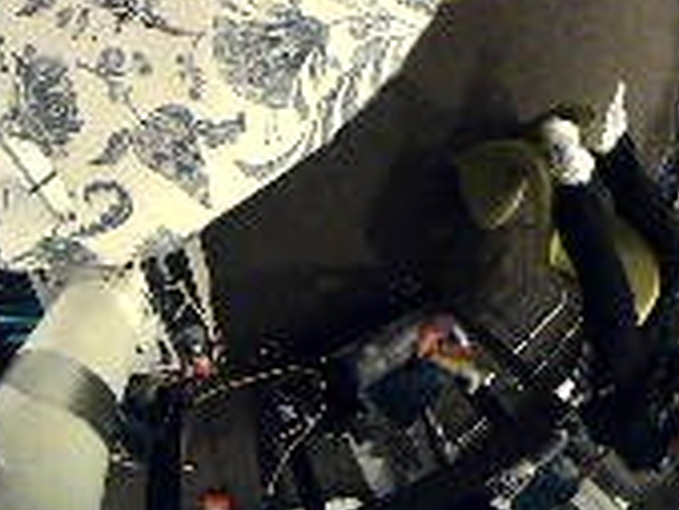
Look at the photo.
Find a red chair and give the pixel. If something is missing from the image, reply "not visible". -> not visible
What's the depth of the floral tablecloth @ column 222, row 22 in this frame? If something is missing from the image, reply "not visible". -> 16.5 centimetres
